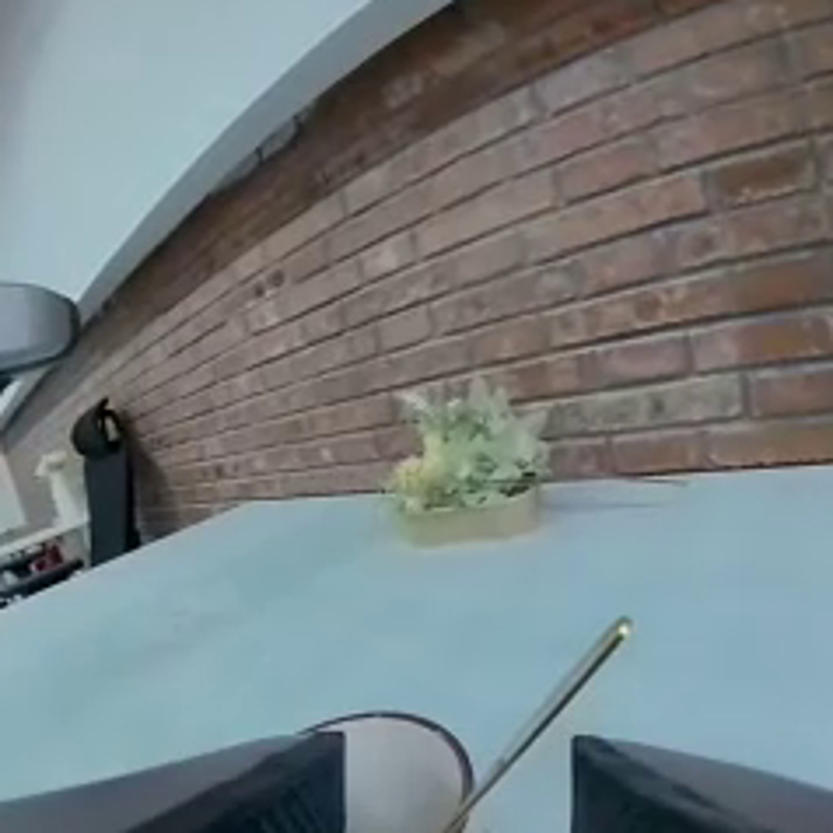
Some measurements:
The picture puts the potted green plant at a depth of 22.8 in.
